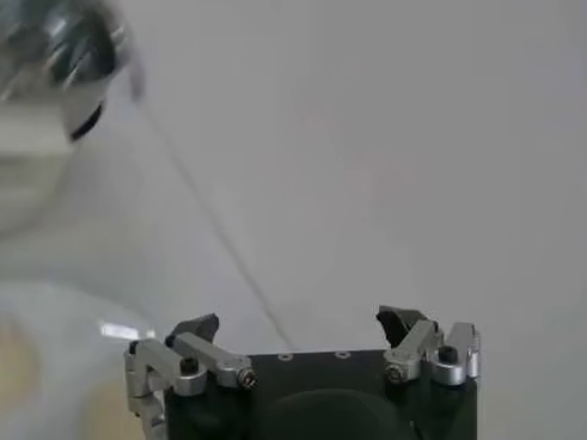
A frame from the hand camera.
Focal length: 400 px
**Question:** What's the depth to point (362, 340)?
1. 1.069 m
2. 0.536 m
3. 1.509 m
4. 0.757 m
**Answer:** 2. 0.536 m

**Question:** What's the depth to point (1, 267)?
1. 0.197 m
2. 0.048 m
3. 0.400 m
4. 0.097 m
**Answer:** 3. 0.400 m

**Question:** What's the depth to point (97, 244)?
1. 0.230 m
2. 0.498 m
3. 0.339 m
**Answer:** 2. 0.498 m

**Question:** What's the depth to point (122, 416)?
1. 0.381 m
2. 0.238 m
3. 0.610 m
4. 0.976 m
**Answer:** 1. 0.381 m

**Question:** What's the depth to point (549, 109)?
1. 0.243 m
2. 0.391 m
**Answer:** 2. 0.391 m

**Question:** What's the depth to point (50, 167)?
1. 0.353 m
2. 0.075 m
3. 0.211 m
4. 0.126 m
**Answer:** 1. 0.353 m

